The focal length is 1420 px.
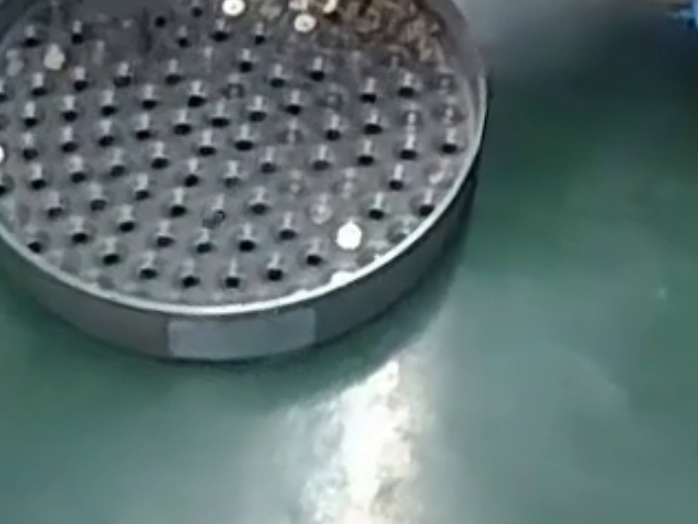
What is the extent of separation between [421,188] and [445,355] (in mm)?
38

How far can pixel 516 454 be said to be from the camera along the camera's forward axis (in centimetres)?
28.5

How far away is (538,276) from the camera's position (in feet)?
0.995

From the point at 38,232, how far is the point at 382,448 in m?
0.086

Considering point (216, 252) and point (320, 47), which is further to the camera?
point (320, 47)

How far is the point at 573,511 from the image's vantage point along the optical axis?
278mm

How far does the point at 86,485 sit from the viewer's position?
0.278 metres

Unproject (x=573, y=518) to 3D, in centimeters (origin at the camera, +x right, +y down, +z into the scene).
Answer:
(4.3, 5.0, 27.8)

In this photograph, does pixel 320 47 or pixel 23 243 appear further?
pixel 320 47

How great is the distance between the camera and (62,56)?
1.068 ft

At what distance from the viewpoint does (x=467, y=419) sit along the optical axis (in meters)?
0.288

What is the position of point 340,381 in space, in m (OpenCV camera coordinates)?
(-0.002, 0.025, 0.291)

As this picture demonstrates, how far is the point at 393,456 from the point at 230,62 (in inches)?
3.99

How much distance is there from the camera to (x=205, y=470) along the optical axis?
0.282 m

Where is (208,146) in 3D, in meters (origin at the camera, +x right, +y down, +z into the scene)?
(-0.031, -0.026, 0.314)

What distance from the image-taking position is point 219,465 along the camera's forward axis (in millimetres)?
283

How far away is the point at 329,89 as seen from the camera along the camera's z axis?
322 mm

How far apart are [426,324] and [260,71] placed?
0.240 ft

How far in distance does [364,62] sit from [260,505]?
0.107 metres

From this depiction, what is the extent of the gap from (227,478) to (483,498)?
0.050 metres
